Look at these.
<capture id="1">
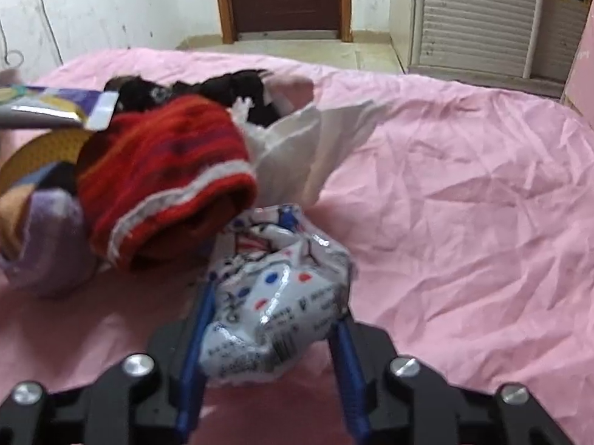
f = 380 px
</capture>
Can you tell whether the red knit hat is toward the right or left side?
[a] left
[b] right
a
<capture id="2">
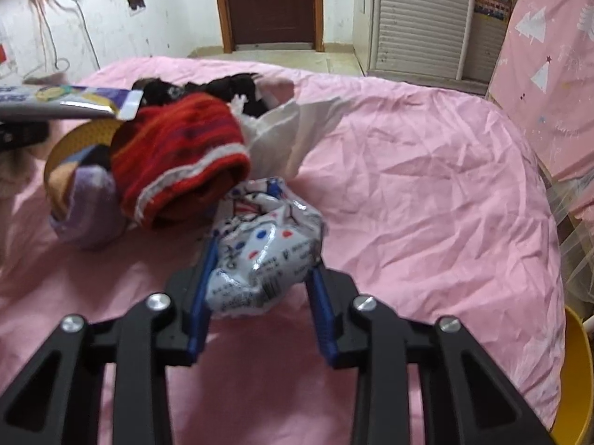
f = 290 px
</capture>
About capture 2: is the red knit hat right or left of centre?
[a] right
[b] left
b
